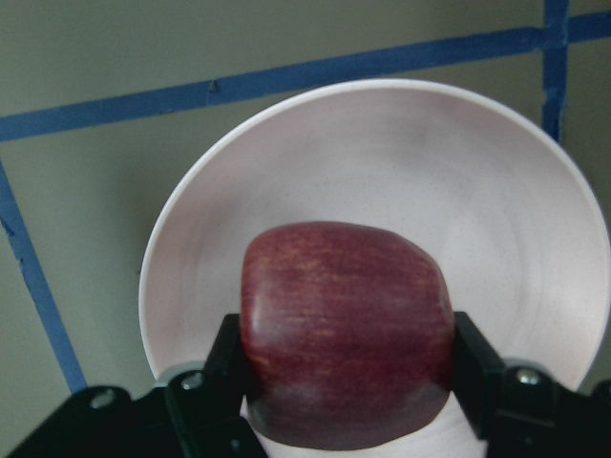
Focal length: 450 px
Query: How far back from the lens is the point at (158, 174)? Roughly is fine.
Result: 0.19 m
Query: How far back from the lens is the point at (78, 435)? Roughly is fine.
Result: 0.09 m
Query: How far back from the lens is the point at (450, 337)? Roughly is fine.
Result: 0.13 m
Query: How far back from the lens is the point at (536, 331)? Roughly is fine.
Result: 0.21 m
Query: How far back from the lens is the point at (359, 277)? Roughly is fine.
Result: 0.13 m
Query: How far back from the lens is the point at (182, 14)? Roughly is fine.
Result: 0.17 m
